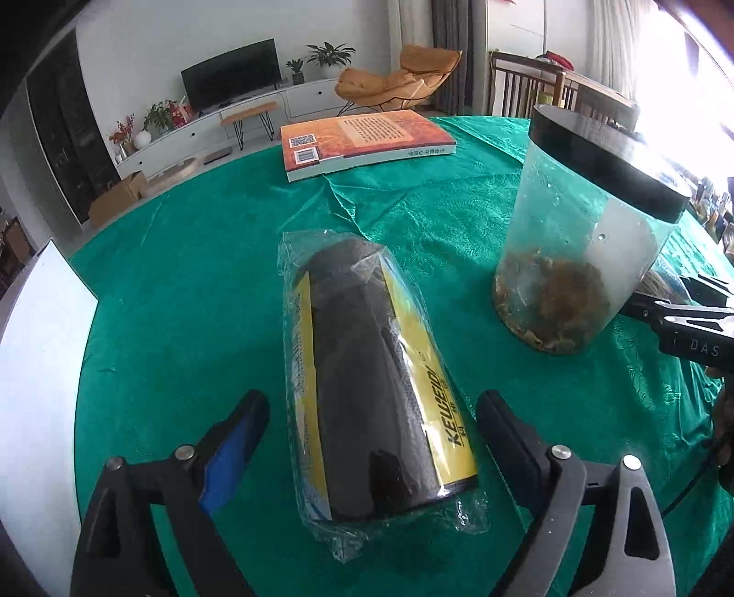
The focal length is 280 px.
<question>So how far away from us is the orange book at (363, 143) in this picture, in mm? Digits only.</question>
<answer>284</answer>
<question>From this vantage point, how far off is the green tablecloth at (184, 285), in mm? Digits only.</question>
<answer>200</answer>
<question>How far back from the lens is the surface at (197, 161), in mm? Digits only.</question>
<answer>1898</answer>
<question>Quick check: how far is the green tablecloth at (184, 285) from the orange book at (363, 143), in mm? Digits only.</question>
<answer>244</answer>
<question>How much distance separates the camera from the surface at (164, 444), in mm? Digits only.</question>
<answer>123</answer>
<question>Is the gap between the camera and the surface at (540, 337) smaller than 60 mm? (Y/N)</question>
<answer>N</answer>
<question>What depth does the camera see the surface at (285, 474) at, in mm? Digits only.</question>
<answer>117</answer>
